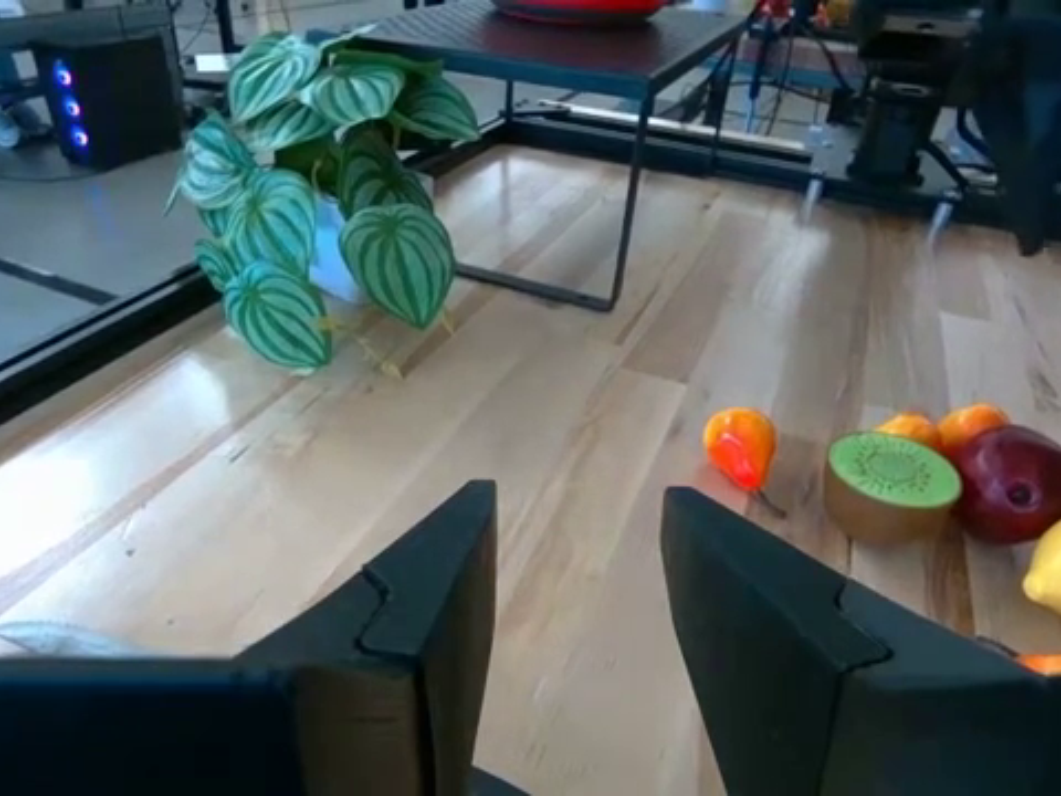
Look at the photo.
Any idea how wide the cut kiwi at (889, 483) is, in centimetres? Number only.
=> 5
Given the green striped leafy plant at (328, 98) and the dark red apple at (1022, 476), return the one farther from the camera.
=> green striped leafy plant
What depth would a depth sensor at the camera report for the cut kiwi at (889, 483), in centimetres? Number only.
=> 28
